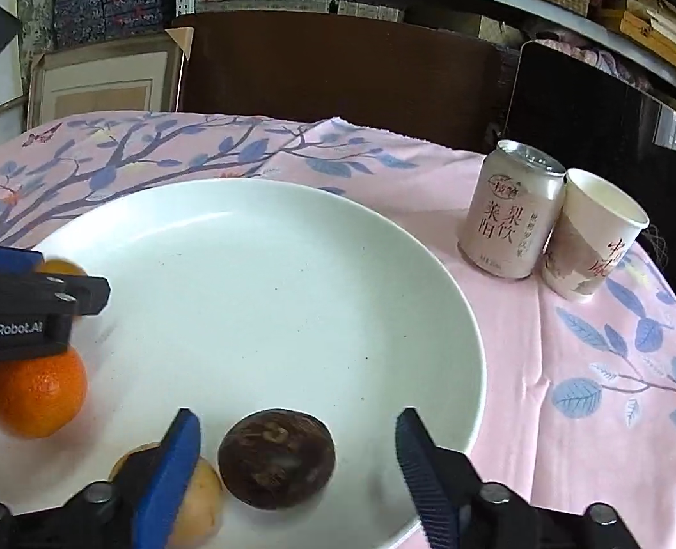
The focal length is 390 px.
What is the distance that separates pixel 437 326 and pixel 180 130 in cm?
37.6

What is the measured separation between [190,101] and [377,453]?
1123mm

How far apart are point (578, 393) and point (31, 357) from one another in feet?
0.89

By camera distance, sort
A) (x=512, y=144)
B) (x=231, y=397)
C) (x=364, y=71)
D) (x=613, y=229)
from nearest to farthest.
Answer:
(x=231, y=397), (x=613, y=229), (x=512, y=144), (x=364, y=71)

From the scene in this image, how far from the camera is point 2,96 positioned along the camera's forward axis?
0.90 m

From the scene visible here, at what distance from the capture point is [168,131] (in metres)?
0.41

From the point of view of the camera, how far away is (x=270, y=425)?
127 mm

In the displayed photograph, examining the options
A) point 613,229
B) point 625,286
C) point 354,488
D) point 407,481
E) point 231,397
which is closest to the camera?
point 407,481

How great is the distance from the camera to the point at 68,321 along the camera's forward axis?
0.367 ft

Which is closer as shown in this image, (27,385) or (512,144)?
(27,385)

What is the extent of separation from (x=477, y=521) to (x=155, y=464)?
77mm

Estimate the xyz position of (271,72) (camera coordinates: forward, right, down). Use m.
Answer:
(0.953, -0.165, -0.549)

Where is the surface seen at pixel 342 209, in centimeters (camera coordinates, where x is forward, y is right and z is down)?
(25.9, 0.3, -4.3)

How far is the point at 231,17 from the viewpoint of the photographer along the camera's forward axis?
0.89 metres

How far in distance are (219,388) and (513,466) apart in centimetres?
14.7

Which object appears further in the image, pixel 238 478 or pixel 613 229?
pixel 613 229

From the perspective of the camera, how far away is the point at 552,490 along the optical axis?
0.488 feet

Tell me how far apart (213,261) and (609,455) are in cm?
26.4

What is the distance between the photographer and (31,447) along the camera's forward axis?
119 mm

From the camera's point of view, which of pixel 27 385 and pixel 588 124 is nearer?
pixel 27 385

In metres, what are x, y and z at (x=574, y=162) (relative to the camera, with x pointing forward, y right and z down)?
(0.832, 0.594, -0.292)

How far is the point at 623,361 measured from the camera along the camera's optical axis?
0.22 m

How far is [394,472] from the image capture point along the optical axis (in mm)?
137
